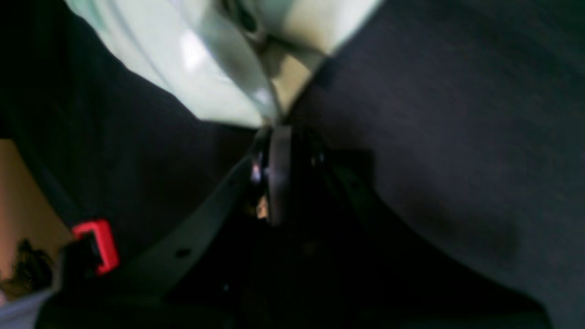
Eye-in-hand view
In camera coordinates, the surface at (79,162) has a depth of 19 cm.
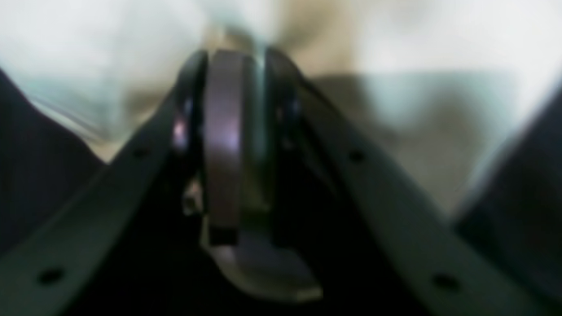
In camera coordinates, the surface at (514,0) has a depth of 10 cm.
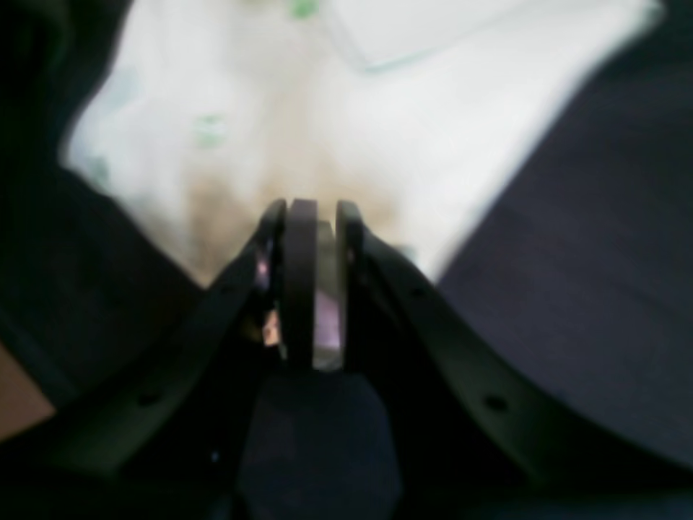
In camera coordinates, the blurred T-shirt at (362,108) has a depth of 17 cm.
